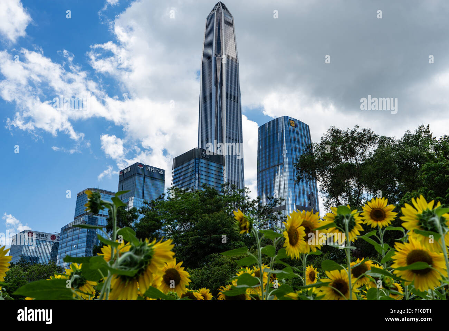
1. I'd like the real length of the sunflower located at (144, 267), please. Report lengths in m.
Around 0.195 m, longest side.
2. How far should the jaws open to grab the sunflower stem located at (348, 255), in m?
It measures about 0.013 m.
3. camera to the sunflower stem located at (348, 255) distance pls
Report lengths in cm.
134.0 cm.
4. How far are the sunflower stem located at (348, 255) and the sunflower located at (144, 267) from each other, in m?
0.775 m
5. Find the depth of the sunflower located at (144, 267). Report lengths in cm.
It's roughly 89.2 cm from the lens.
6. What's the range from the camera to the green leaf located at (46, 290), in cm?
Looks like 89.9 cm.
